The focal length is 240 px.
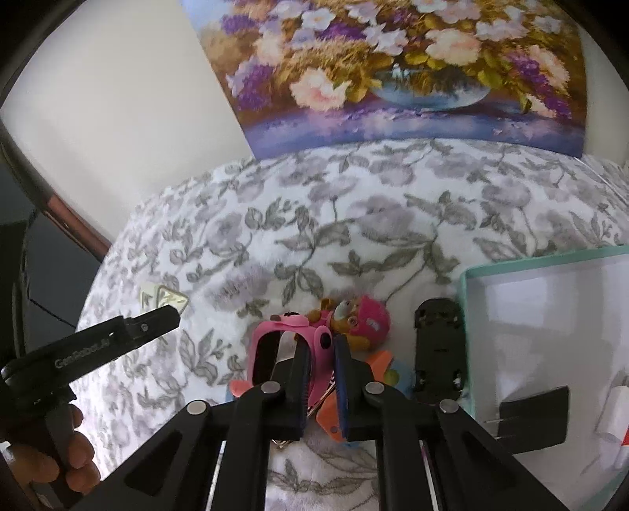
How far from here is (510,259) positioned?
0.168 meters

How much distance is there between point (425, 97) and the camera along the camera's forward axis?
237mm

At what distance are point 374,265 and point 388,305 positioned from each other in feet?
0.132

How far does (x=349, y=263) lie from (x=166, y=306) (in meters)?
0.162

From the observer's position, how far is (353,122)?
0.300 metres

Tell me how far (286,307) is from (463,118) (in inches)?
13.51

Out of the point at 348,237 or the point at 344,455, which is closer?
the point at 344,455

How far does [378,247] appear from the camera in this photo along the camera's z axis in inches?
8.72

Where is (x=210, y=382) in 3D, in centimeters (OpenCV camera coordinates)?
(-10.9, 10.5, 20.8)

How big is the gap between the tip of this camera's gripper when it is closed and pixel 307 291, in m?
0.099

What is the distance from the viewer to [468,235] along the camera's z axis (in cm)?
19.4

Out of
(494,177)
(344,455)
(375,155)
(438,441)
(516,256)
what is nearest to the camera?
(438,441)

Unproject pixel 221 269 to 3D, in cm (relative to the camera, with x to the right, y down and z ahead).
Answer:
(-12.0, -0.9, 28.0)

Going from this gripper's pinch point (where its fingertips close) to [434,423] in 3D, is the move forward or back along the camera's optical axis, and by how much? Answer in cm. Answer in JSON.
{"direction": "back", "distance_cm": 7.0}

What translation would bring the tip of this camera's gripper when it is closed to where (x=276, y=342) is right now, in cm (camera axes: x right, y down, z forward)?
(-2.5, 0.0, 0.3)

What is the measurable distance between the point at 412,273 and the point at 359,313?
0.072 m

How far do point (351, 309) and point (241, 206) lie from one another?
0.817ft

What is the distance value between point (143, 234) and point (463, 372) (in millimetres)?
603

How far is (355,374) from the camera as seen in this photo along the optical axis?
8.4 cm

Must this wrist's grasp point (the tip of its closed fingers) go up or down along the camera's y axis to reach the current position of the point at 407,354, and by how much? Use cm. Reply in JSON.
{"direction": "down", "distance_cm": 2.2}

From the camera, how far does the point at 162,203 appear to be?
0.479m

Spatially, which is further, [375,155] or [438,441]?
[375,155]

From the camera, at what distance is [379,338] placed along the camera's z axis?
16.1 centimetres

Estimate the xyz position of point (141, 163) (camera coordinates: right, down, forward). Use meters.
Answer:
(-0.481, -0.310, 0.472)

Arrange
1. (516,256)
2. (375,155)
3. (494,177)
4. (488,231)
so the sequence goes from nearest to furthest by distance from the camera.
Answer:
1. (516,256)
2. (488,231)
3. (494,177)
4. (375,155)

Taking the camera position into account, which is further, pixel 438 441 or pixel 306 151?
pixel 306 151

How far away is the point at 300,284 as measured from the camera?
231 millimetres
